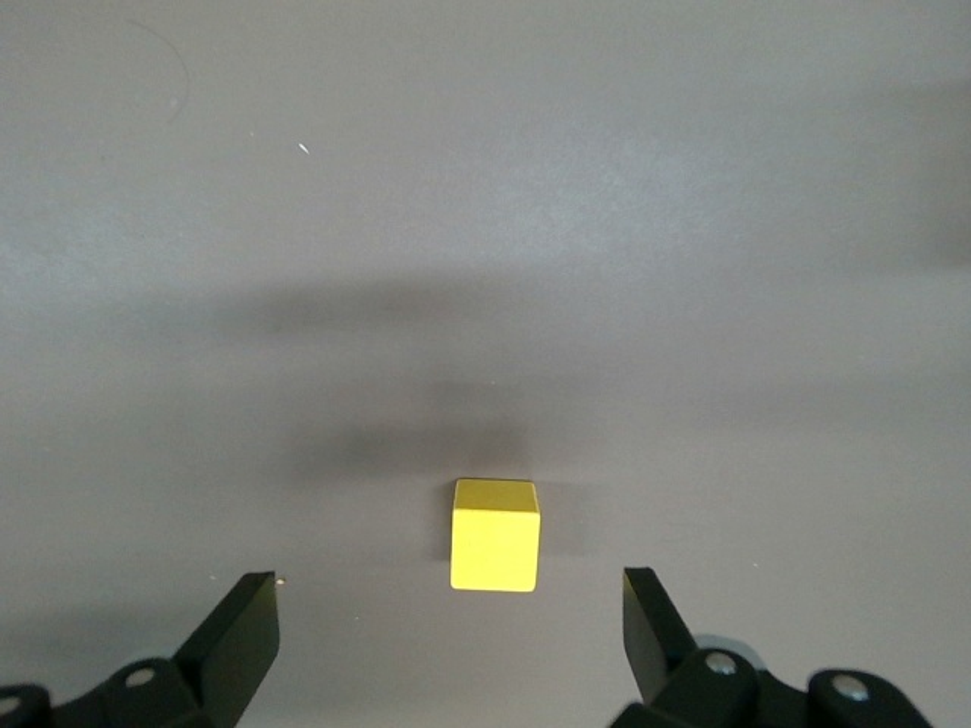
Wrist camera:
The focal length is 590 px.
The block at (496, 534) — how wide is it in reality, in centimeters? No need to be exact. 5cm
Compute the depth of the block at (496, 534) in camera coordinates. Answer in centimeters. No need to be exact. 32cm
